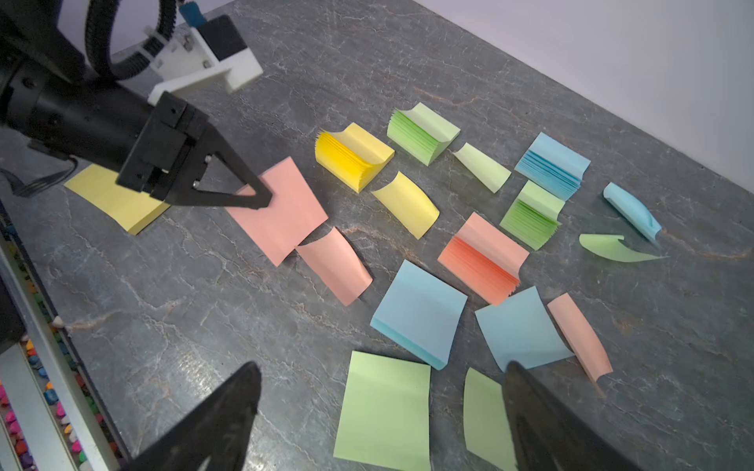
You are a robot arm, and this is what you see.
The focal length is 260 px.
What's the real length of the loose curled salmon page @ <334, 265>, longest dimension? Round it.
8 cm
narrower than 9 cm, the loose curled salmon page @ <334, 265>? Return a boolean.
true
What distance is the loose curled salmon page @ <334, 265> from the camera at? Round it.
30 cm
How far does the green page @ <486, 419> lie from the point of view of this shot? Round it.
25 cm
